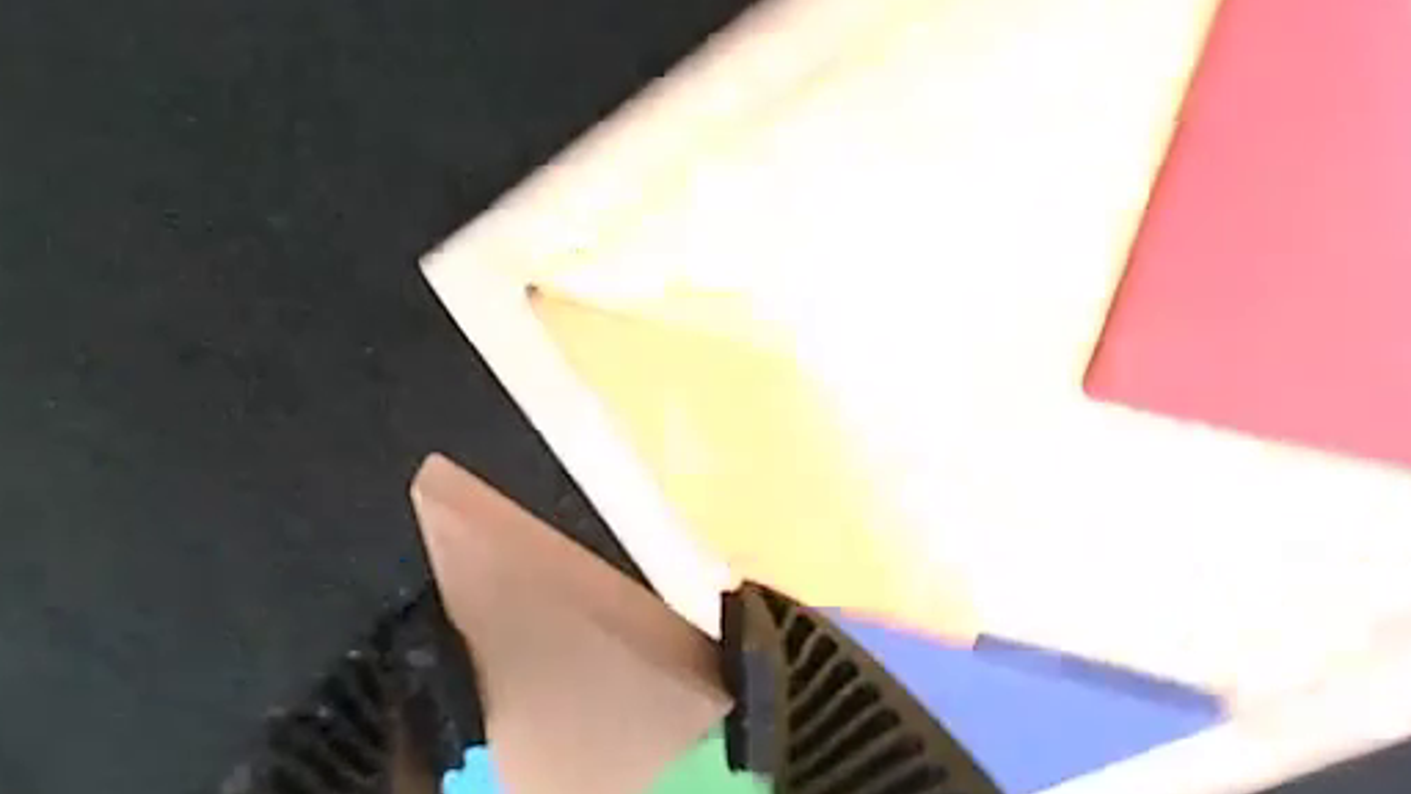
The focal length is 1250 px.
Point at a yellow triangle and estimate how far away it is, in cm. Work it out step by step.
Pixel: (728, 425)
Endpoints: (681, 517), (828, 411)
Span in the image = sqrt((828 - 681)^2 + (517 - 411)^2) = 181 px
Real span ≈ 2.7 cm
Depth = focal length * real span / span in the image = 1250 * 2.7 / 181 = 18.6 cm
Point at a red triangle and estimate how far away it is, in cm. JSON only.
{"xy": [1335, 288], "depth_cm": 15.6}
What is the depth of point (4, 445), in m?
0.194
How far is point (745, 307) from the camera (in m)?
0.167
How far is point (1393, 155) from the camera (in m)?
0.149
